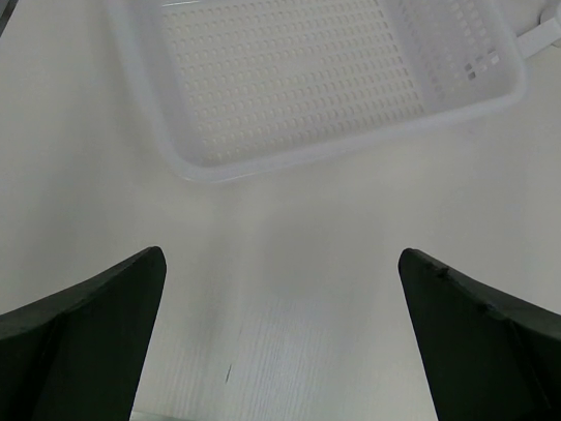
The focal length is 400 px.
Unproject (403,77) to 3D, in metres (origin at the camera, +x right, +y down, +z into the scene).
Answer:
(0.142, -0.155, 0.462)

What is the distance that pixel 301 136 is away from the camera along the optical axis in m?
0.418

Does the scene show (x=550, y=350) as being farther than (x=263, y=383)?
No

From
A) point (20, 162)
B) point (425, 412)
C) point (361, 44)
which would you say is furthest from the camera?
point (361, 44)

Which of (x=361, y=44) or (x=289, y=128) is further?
(x=361, y=44)

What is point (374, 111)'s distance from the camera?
44.4 centimetres

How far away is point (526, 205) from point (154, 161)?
416 millimetres

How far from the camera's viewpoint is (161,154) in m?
0.281

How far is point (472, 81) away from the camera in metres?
0.411

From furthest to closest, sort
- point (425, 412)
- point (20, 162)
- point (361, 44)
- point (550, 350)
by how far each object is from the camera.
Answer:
point (361, 44) > point (425, 412) > point (20, 162) > point (550, 350)

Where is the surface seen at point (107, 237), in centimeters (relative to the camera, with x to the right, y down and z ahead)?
(-15.2, 2.4, 35.8)

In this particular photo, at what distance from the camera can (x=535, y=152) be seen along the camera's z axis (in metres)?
0.484

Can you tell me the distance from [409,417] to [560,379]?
1.196 feet

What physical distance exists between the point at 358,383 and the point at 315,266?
115 mm

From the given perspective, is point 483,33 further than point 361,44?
No

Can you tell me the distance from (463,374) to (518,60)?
37.8 centimetres

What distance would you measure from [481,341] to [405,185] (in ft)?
1.184

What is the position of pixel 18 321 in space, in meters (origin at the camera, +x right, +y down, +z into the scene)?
(-0.054, 0.023, 0.083)

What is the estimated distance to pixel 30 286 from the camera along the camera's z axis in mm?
336

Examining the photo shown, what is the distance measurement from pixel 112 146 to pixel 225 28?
0.569 feet

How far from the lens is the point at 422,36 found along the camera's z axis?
0.450m

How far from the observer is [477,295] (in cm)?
9.7

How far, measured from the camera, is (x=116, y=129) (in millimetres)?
381
